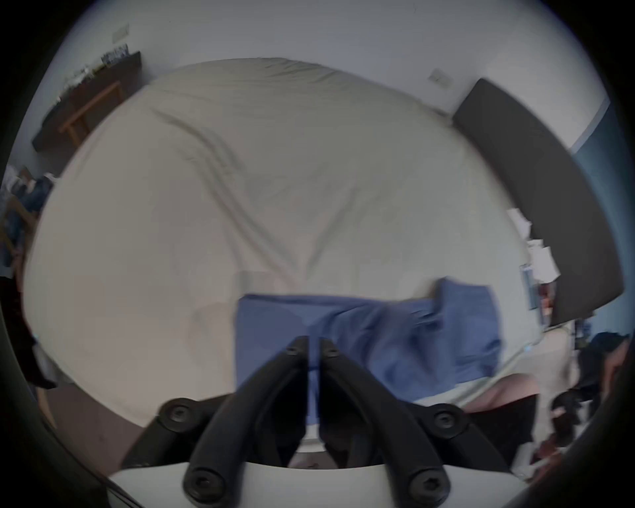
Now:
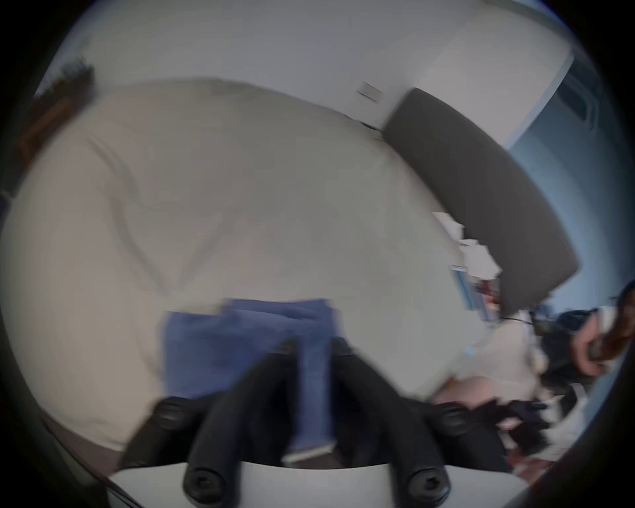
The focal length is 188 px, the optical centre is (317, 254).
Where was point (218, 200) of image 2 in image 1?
[337, 178]
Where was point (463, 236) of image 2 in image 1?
[531, 235]
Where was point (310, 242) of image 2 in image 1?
[424, 229]
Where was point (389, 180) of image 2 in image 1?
[470, 171]
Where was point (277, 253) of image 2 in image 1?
[401, 237]
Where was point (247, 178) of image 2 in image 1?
[358, 158]
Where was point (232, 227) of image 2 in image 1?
[358, 207]
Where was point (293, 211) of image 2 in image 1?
[406, 197]
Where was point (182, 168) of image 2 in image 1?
[288, 142]
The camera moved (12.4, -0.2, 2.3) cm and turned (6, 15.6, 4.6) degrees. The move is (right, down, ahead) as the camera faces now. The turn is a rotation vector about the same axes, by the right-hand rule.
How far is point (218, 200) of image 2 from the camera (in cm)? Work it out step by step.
In image 1: (337, 178)
Lens distortion: too large to triangulate
Depth by eye ≈ 31.6 cm
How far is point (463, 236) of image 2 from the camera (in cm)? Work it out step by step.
In image 1: (531, 235)
Lens distortion: too large to triangulate
Depth by eye ≈ 76.8 cm
